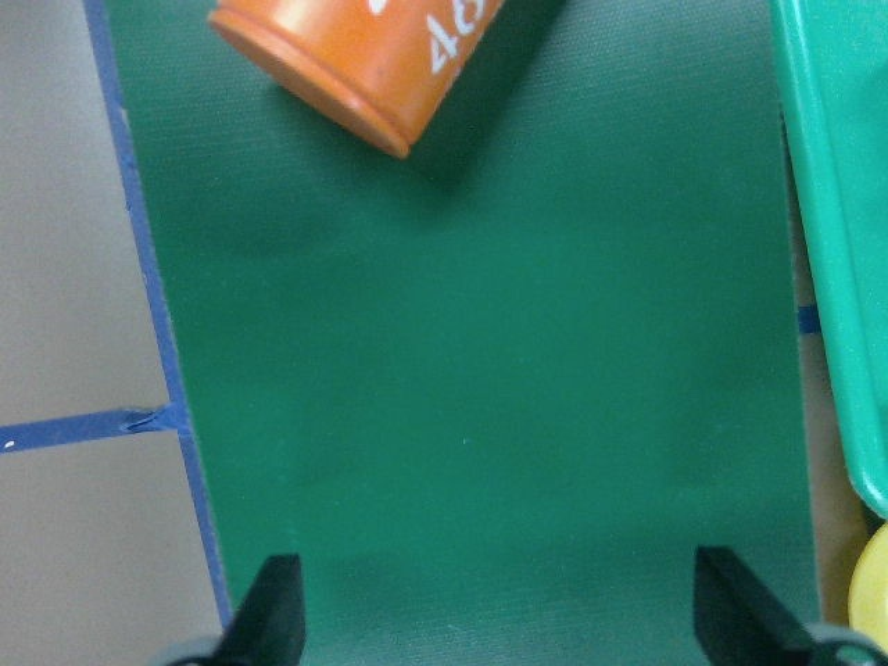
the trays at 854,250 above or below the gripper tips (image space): above
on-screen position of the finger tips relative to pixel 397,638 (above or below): above
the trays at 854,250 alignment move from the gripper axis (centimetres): right: 12.1, then up: 7.9
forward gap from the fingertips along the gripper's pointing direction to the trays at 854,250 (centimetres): 5.9
